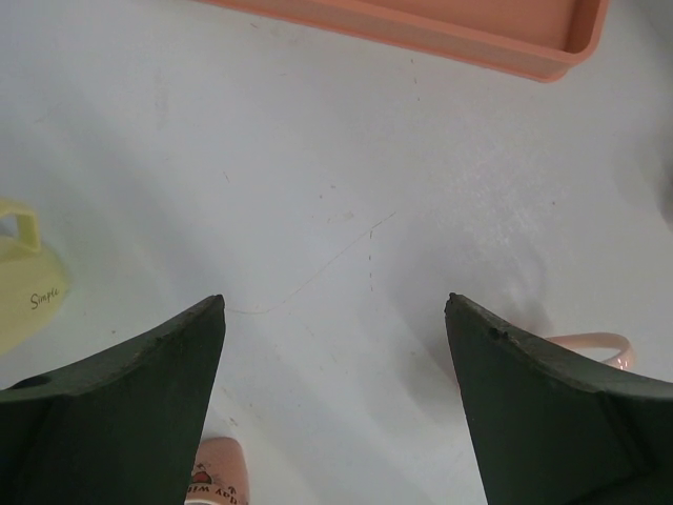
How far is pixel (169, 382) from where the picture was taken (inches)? about 4.0 in
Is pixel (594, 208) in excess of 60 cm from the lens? no
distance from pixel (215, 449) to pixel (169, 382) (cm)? about 27.9 cm
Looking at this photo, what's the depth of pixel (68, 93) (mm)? about 309 mm
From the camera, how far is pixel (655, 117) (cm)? about 35.1 cm
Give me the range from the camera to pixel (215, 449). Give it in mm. about 342 mm
